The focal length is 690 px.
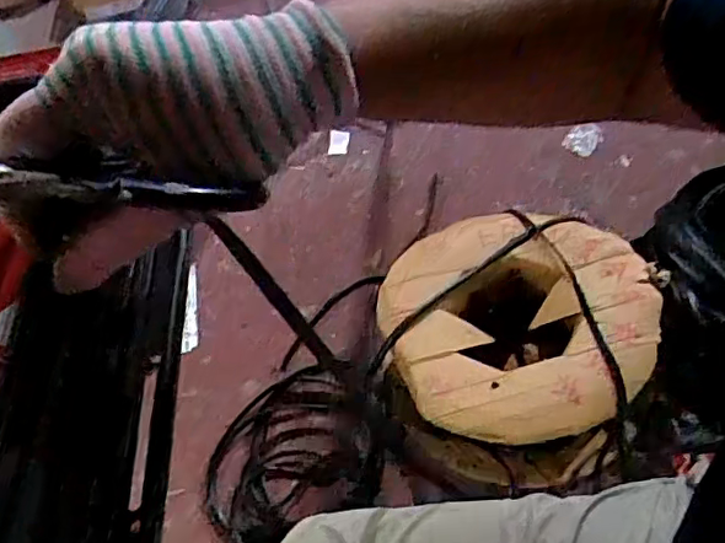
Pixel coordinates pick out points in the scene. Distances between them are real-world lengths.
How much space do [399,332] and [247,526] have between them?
43.1 cm

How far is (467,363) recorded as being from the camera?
1127mm

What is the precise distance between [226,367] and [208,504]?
1.079 feet

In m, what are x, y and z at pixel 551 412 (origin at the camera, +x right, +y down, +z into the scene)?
(0.286, 0.213, 1.045)

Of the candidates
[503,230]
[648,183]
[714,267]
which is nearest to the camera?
[714,267]

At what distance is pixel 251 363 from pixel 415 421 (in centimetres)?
44.2

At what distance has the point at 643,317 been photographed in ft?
3.654

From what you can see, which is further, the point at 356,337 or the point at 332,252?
the point at 332,252

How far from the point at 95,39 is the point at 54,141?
3.9cm

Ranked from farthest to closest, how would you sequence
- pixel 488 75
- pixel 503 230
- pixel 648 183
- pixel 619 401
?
pixel 648 183
pixel 503 230
pixel 619 401
pixel 488 75

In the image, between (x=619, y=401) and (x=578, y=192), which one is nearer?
(x=619, y=401)

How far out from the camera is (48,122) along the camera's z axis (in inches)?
9.57

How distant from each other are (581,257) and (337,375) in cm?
50.4

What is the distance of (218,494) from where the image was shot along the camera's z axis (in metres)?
1.240

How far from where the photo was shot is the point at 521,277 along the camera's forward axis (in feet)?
4.067

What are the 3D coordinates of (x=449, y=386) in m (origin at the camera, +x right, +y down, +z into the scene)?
(0.140, 0.185, 1.112)

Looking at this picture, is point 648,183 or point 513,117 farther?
point 648,183

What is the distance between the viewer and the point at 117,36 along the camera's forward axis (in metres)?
0.246

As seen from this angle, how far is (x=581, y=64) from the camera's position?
38.2 cm

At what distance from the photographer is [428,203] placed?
1.508 meters

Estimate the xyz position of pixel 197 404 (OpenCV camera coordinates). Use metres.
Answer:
(-0.323, 0.260, 1.348)

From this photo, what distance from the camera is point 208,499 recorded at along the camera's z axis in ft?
4.053

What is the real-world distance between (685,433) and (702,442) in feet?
0.096
